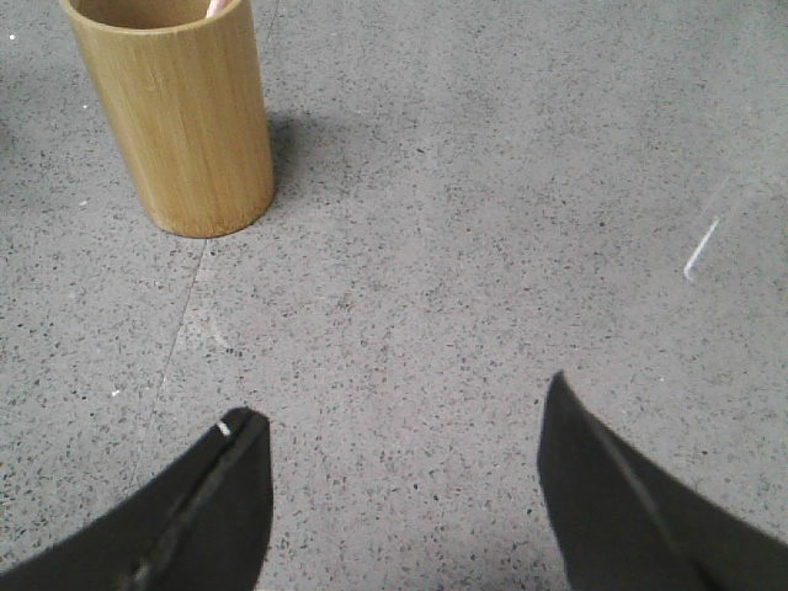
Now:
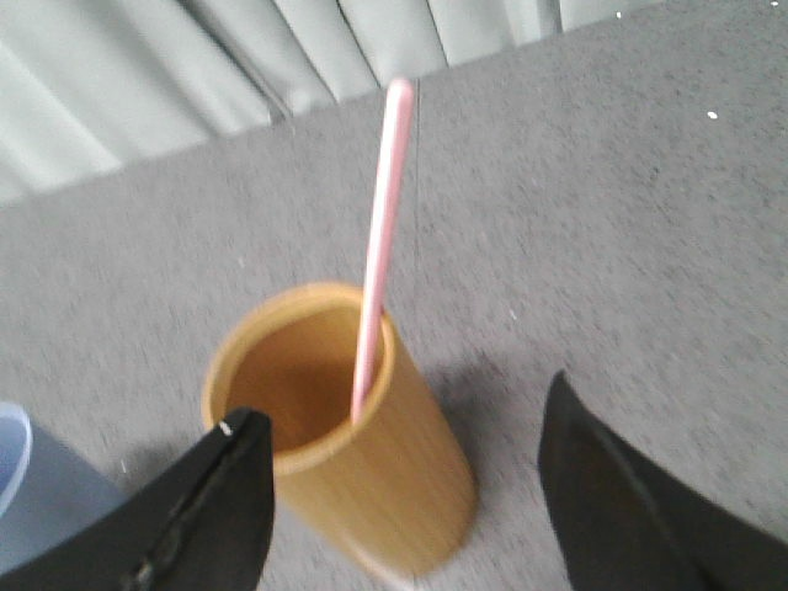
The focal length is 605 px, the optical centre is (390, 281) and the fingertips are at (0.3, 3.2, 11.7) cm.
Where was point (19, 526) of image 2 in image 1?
out of view
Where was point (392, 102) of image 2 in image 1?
out of view
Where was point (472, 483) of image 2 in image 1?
[272, 180]
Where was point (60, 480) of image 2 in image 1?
out of view
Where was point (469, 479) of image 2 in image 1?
[271, 174]
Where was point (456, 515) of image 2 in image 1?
[253, 188]
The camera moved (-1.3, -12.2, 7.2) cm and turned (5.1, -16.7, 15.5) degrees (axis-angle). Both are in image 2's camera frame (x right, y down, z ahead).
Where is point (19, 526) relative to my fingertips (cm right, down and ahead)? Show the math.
In image 1: out of view, so can't triangulate
Depth by eye ≈ 28.7 cm
Right of the camera ≈ -17.5 cm
Down from the camera ≈ 11.5 cm
Offset = (right, down, depth) - fingertips = (-17.5, 11.5, 28.7) - (0.3, 3.2, 11.7) = (-17.8, 8.3, 17.0) cm
Between the fingers? no
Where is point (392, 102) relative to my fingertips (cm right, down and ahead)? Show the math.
In image 1: out of view, so can't triangulate
Depth by eye ≈ 18.3 cm
Right of the camera = (x - centre x) · depth / focal length = (392 - 390) · 18.3 / 605 = 0.1 cm
Down from the camera = (y - centre y) · depth / focal length = (102 - 281) · 18.3 / 605 = -5.4 cm
Offset = (right, down, depth) - fingertips = (0.1, -5.4, 18.3) - (0.3, 3.2, 11.7) = (-0.2, -8.6, 6.6) cm
Between the fingers? no
